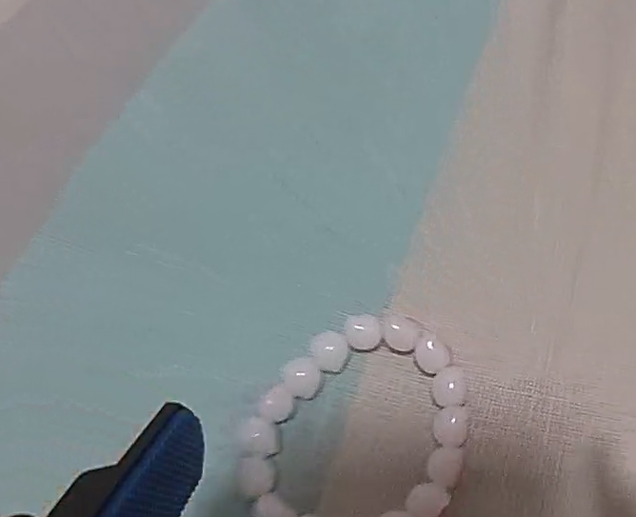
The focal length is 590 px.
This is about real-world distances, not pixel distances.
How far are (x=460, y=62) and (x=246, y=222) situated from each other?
0.386 ft

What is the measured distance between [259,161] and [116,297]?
75mm

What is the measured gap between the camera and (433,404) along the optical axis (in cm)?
16.7

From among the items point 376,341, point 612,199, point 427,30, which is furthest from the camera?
point 427,30

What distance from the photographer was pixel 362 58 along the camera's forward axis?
25.0cm

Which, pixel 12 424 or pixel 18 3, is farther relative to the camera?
pixel 18 3

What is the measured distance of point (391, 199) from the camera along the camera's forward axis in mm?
210

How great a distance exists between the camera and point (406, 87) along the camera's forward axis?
238 millimetres

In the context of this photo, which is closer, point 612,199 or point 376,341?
point 376,341

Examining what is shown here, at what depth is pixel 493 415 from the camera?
0.166 m

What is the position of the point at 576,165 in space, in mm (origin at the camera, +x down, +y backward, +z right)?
(-36, -208, 98)

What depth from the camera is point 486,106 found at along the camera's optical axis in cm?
22.8

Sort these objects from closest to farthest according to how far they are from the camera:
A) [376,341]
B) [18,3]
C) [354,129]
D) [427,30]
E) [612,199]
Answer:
[376,341], [612,199], [354,129], [427,30], [18,3]

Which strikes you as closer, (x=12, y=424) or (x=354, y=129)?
(x=12, y=424)

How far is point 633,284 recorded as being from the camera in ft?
0.589

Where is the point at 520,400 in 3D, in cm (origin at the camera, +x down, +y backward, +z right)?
(4.3, -16.7, 6.0)

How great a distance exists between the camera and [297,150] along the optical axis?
22.7cm

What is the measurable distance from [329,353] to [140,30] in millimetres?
207

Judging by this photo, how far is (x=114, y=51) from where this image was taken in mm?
278

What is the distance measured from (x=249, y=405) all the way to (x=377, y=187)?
0.298 feet

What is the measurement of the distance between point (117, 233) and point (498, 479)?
16.0 cm

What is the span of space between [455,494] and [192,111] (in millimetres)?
184

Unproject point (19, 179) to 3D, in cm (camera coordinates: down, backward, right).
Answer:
(-3.5, -24.2, -13.8)
